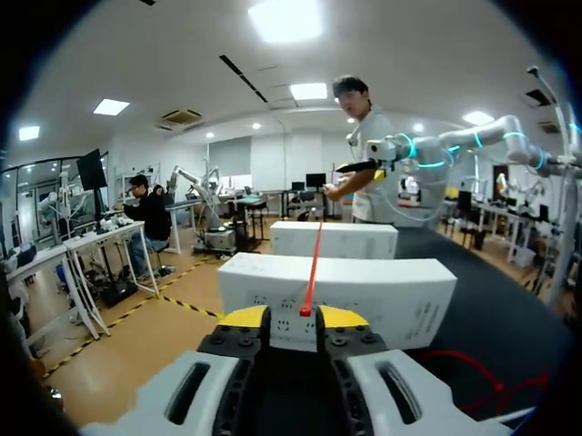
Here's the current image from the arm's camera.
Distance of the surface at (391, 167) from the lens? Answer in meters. 0.541 meters
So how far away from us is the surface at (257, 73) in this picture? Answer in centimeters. 207.5 centimeters
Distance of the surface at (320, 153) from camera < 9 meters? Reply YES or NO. YES
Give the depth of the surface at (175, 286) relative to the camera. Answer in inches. 66.4 inches
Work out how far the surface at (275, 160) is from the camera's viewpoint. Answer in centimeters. 537.9 centimeters
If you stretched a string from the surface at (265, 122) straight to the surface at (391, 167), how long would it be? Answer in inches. 177.0 inches
